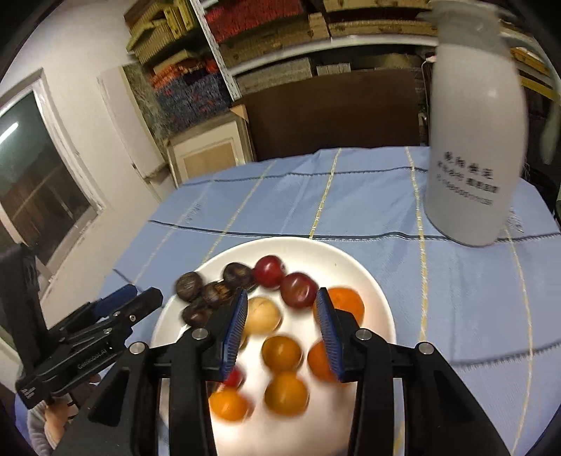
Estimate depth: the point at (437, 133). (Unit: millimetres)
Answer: Approximately 176 millimetres
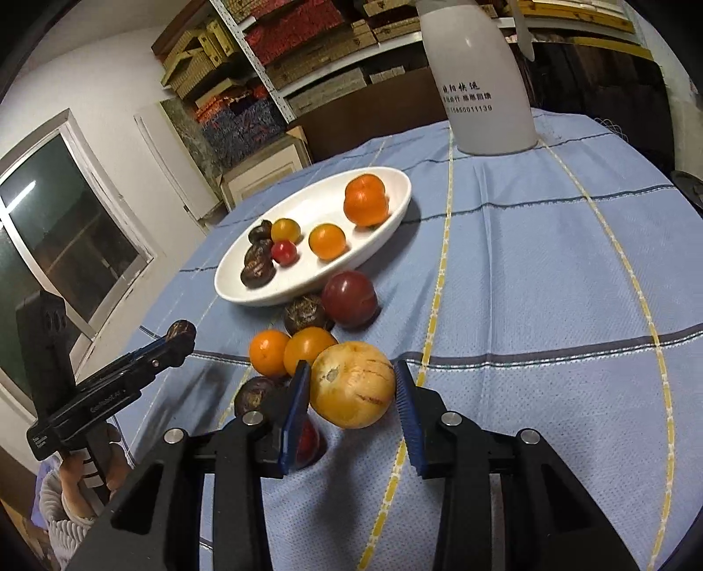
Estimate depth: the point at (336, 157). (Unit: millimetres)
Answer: Approximately 609 millimetres
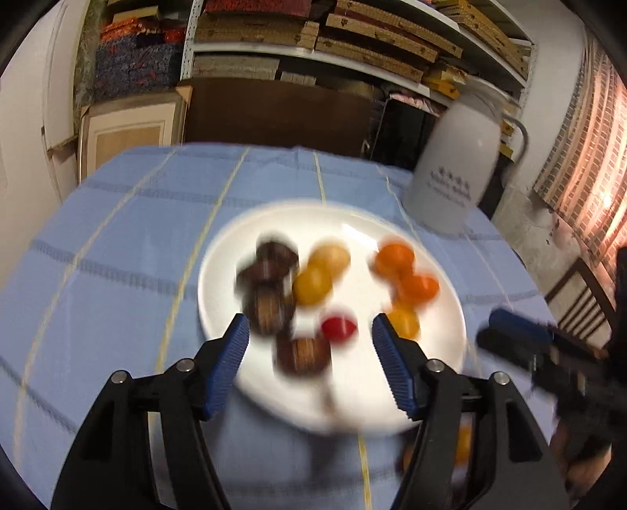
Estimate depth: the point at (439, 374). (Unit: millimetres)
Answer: Approximately 67 millimetres
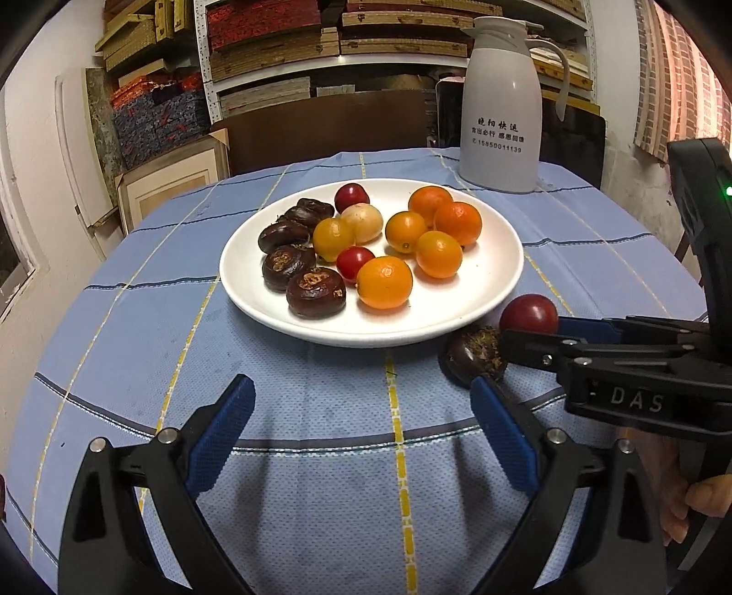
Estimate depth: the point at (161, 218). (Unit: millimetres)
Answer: Approximately 427 millimetres
